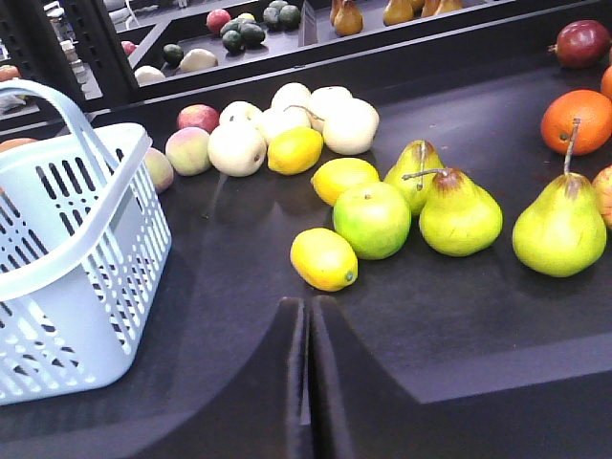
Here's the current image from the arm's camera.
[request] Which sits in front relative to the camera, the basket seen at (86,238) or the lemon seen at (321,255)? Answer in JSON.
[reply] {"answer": "basket"}
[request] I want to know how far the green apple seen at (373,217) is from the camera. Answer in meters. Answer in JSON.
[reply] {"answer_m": 0.458}
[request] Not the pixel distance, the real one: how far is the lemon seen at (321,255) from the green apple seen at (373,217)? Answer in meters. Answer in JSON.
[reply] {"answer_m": 0.063}
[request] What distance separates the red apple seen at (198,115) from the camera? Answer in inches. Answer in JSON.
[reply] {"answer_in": 31.6}
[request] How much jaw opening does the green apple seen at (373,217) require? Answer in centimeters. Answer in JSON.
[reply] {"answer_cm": 7.1}
